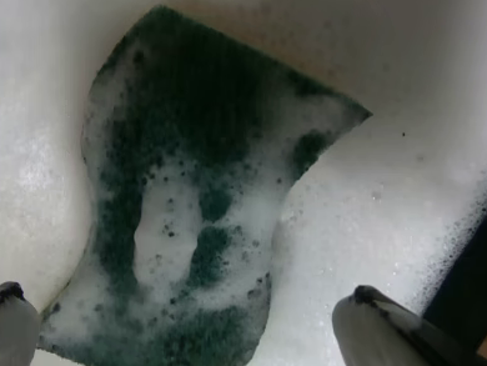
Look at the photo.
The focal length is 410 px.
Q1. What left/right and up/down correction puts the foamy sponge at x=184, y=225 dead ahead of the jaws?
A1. 0 mm to the right / 6 mm up

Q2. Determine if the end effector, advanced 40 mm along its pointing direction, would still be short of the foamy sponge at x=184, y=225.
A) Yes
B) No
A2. B) No

